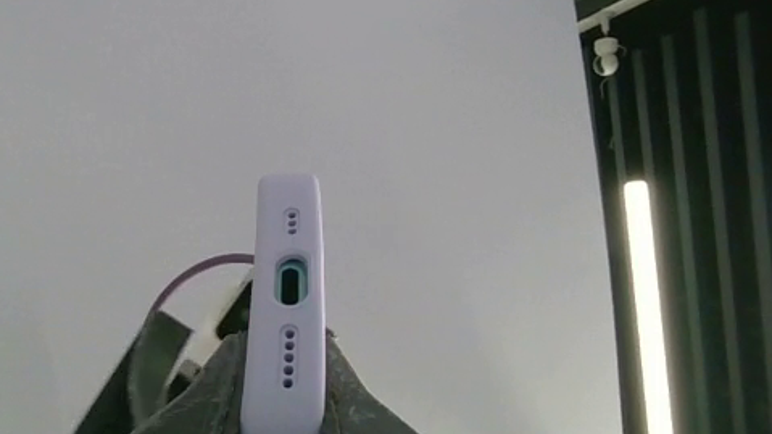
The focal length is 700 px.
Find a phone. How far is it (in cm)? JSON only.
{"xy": [287, 370], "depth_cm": 10.3}
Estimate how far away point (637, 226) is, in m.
2.62
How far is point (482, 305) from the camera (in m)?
0.91
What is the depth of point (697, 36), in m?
2.18
